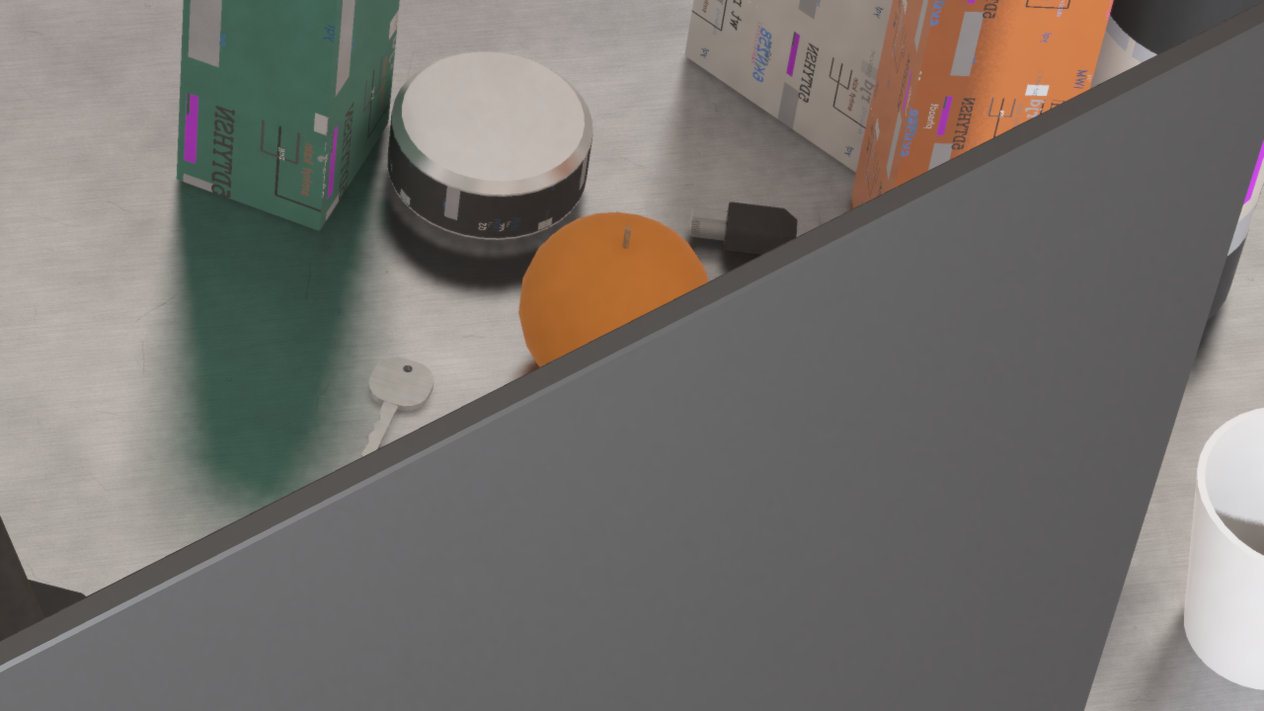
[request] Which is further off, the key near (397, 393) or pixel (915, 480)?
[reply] the key near (397, 393)
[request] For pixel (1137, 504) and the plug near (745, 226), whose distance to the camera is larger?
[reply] the plug near (745, 226)
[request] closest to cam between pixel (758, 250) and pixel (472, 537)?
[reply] pixel (472, 537)
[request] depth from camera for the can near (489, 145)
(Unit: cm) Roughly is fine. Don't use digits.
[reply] one hundred seventy-one centimetres
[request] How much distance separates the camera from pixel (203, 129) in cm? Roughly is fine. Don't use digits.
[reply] one hundred sixty-nine centimetres
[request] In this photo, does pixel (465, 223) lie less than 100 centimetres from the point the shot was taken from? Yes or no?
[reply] no
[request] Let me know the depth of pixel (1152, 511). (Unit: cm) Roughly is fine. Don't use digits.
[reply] one hundred sixty-six centimetres
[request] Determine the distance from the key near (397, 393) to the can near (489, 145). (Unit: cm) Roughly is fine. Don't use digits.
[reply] twelve centimetres
